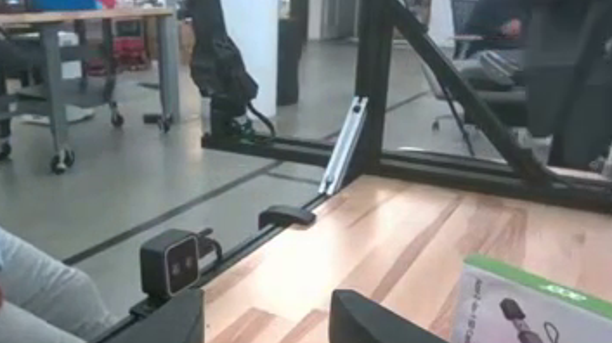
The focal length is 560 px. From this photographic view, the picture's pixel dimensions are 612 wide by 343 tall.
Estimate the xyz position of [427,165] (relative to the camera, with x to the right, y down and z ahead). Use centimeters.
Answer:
(16.6, -0.7, 83.2)

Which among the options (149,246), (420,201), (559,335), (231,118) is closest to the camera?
(559,335)

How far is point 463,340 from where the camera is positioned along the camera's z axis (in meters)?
0.373

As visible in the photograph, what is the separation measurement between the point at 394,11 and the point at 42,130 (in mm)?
3791

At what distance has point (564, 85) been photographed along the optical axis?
0.989ft

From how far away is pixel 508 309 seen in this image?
1.153 ft

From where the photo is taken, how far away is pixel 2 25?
2.898 m

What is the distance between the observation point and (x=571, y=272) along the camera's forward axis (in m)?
0.562

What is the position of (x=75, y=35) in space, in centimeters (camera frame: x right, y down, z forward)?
(-149.0, -88.6, 352.6)

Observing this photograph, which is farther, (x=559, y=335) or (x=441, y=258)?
(x=441, y=258)

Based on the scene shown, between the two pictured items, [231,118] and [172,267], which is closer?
[172,267]

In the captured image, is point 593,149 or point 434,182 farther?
point 434,182

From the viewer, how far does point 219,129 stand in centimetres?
93.1

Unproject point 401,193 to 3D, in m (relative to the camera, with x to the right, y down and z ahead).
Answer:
(0.120, 0.029, 0.762)

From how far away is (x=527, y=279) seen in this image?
1.146 ft

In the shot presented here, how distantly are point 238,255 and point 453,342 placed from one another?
24.0cm

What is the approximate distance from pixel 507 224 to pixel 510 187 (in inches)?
3.92

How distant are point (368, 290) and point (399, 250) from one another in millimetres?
96

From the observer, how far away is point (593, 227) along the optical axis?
670 millimetres

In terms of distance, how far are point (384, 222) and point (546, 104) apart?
1.193 feet

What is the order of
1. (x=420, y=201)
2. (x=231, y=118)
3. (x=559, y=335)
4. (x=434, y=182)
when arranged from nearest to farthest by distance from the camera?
1. (x=559, y=335)
2. (x=420, y=201)
3. (x=434, y=182)
4. (x=231, y=118)

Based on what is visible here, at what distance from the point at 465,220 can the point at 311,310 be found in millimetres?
281

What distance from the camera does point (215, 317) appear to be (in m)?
0.442
